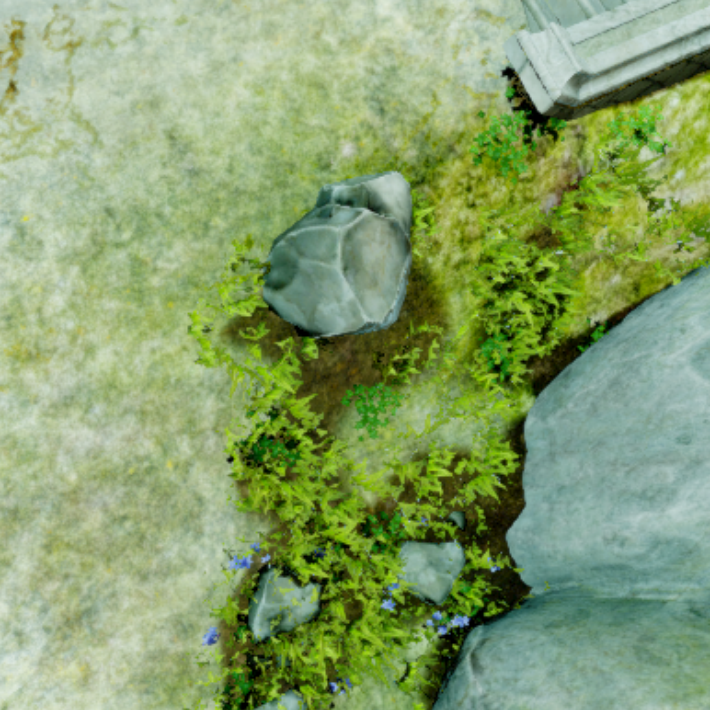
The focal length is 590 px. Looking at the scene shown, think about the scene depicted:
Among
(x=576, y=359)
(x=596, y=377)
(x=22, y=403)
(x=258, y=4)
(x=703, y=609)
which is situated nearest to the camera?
(x=22, y=403)

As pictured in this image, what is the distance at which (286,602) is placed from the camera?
191 inches

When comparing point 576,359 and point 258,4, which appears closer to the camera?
point 258,4

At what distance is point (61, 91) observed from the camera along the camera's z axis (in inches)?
174

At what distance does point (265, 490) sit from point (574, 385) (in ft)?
10.1

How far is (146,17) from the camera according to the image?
465cm

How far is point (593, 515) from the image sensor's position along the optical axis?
5.08 meters

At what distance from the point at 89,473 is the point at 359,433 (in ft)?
7.76

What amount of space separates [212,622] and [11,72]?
179 inches

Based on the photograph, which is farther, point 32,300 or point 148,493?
point 148,493

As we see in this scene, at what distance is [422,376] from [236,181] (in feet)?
8.03

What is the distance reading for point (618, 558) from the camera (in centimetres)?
485

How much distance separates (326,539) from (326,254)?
2612 mm

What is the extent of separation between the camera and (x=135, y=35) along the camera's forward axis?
462 centimetres

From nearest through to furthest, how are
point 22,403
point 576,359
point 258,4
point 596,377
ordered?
point 22,403, point 258,4, point 596,377, point 576,359

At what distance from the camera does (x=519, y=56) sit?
5306mm

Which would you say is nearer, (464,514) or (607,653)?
(607,653)

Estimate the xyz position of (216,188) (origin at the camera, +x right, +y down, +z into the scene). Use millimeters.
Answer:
(-1124, -1313, 4735)

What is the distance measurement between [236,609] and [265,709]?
83 centimetres

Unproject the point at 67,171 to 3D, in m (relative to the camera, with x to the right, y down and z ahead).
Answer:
(-2.17, -1.36, 4.38)

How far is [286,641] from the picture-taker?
4.96m

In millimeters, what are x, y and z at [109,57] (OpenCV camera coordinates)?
(-1892, -2255, 4551)

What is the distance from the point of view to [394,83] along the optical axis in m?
5.26
